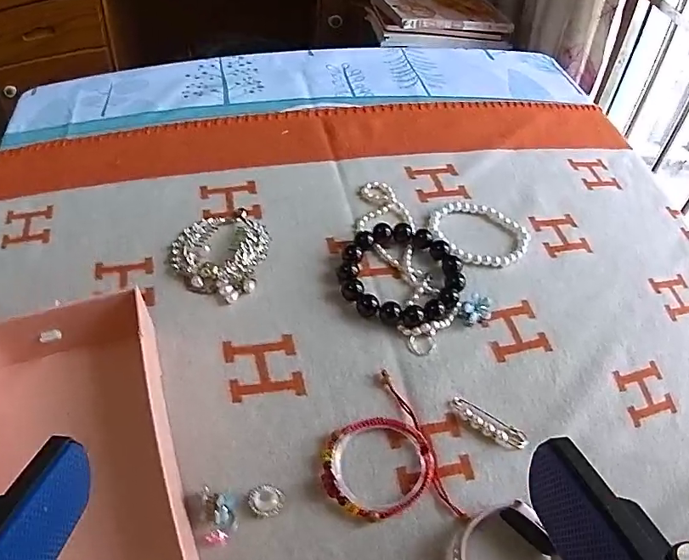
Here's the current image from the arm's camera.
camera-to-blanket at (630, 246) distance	41.5 cm
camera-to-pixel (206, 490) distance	26.8 cm
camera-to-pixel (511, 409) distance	31.5 cm
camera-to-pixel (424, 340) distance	34.1 cm
